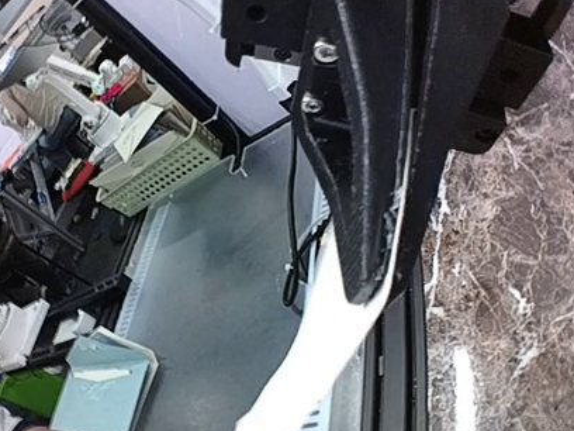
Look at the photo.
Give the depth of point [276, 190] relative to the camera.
Close to 65.8 centimetres.

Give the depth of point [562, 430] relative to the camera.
Close to 26.4 centimetres.

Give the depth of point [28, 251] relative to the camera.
Close to 252.8 centimetres.

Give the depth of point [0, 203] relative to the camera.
Close to 283.3 centimetres.

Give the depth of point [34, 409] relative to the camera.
Close to 192.1 centimetres.

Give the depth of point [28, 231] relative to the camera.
Close to 316.8 centimetres.

